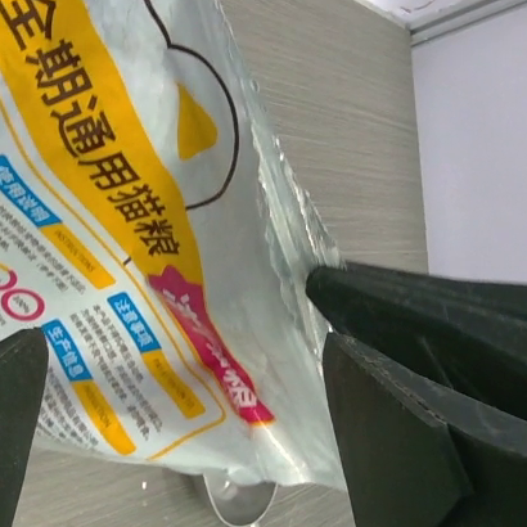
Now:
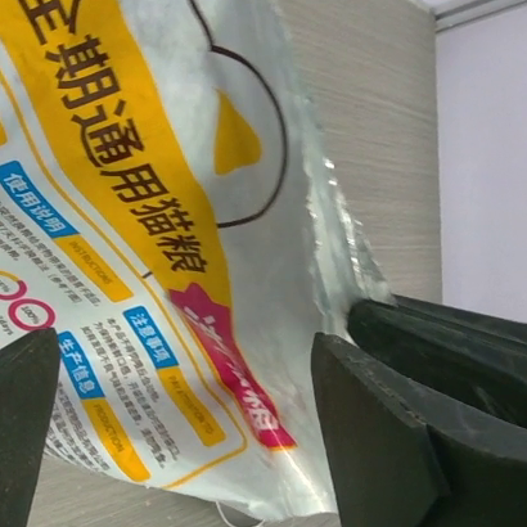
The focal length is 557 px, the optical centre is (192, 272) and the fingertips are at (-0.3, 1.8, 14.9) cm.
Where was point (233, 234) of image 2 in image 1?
[200, 214]
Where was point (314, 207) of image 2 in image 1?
[265, 179]
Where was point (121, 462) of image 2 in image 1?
[108, 436]
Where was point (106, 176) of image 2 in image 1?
[83, 166]
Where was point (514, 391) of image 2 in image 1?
[453, 339]
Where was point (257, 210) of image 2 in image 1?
[218, 189]
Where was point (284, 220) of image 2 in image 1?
[240, 194]
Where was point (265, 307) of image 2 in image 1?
[231, 279]
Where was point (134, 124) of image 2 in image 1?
[105, 116]
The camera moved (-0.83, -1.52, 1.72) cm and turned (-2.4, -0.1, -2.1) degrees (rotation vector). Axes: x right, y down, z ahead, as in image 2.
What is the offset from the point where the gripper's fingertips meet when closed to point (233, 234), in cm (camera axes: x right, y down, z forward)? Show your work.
Same point in image 1: (200, 214)
Lens distortion: small
With the camera's turn undone = (200, 214) rotated by (2.4, 0.1, 2.1) degrees = (204, 191)
Disparity in y = 191 − 234 = -43 px
Pixels from centre = 191 − 272 = -81 px
Depth = (focal length × move down − pixels from centre × move ahead) ÷ disparity = (557 × (-1.52) − (-81) × 1.72) ÷ (-43) = (-846.64 − (-139.32)) ÷ (-43) = -707.32 ÷ (-43) = 16.4 cm
Right of the camera = (x − centre x) × depth ÷ focal length = (233 − 192) × 16.4 ÷ 557 = 1.2 cm
Down from the camera = (y − centre y) × depth ÷ focal length = (234 − 272) × 16.4 ÷ 557 = -1.1 cm
From the fingertips = (right, down, depth) − fingertips = (1.2, -1.1, 16.4) − (-0.3, 1.8, 14.9) = (1.5, -2.9, 1.5) cm
Between the fingers? no
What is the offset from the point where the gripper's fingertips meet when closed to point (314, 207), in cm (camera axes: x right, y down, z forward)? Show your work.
Same point in image 1: (265, 179)
Lens distortion: small
With the camera's turn undone = (265, 179) rotated by (2.4, 0.1, 2.1) degrees = (270, 158)
Disparity in y = 158 − 207 = -49 px
Pixels from centre = 158 − 272 = -114 px
Depth = (focal length × move down − pixels from centre × move ahead) ÷ disparity = (557 × (-1.52) − (-114) × 1.72) ÷ (-49) = (-846.64 − (-196.08)) ÷ (-49) = -650.56 ÷ (-49) = 13.3 cm
Right of the camera = (x − centre x) × depth ÷ focal length = (314 − 192) × 13.3 ÷ 557 = 2.9 cm
Down from the camera = (y − centre y) × depth ÷ focal length = (207 − 272) × 13.3 ÷ 557 = -1.6 cm
From the fingertips = (right, down, depth) − fingertips = (2.9, -1.6, 13.3) − (-0.3, 1.8, 14.9) = (3.2, -3.4, -1.6) cm
Between the fingers? no
